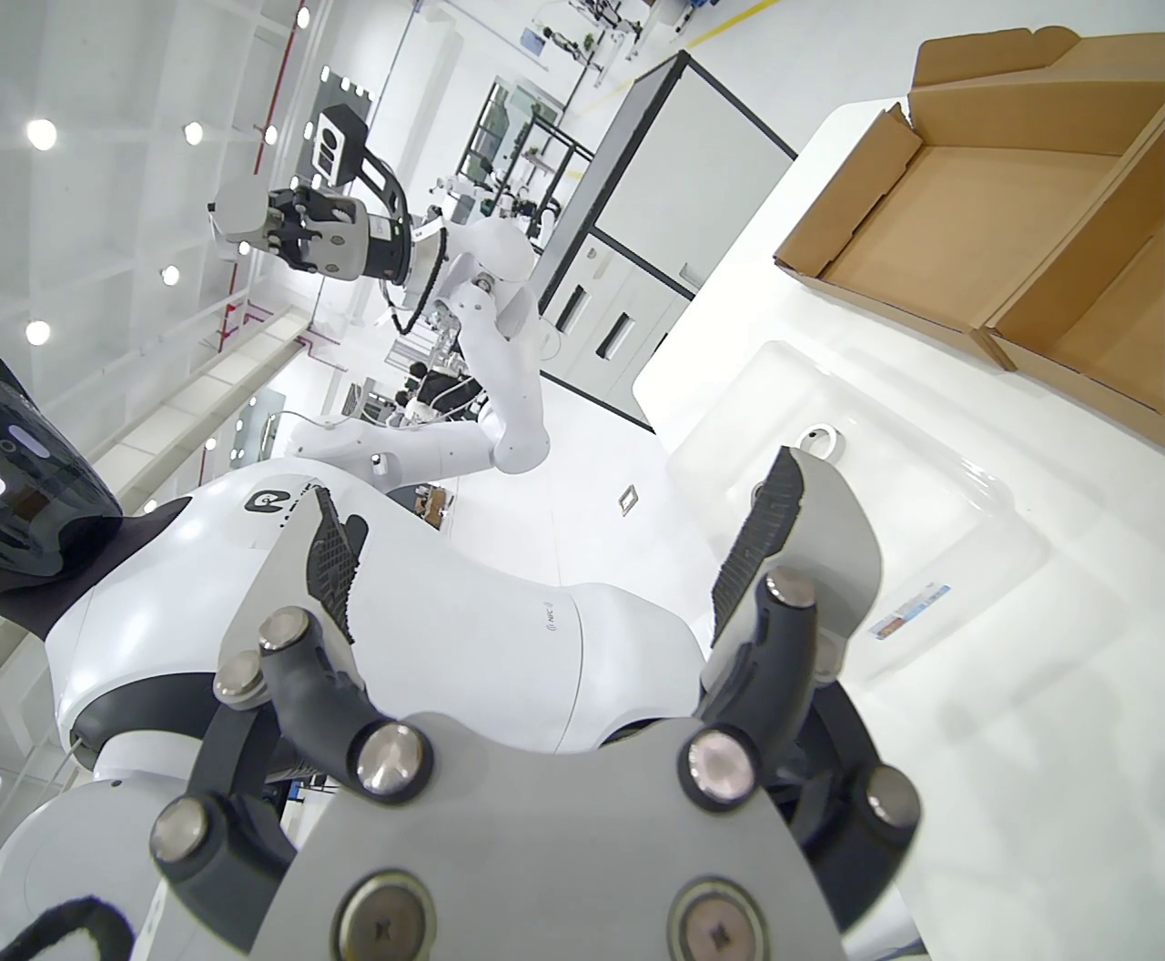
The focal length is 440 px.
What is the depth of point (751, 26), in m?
2.751
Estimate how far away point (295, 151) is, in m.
4.345
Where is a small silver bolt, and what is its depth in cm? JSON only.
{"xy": [285, 625], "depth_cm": 7.8}
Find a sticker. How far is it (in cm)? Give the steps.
Position in the image: (932, 591)
Endpoints: (875, 635), (944, 584)
Apparent size = √((944 − 875)² + (635 − 584)²) = 86 px
Actual size ≈ 6.9 cm
Distance from the camera = focal length × actual size ÷ apparent size = 440 × 6.9 ÷ 86 = 35.3 cm
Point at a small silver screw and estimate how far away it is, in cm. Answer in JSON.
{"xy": [892, 812], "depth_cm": 5.6}
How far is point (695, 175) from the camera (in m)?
0.905
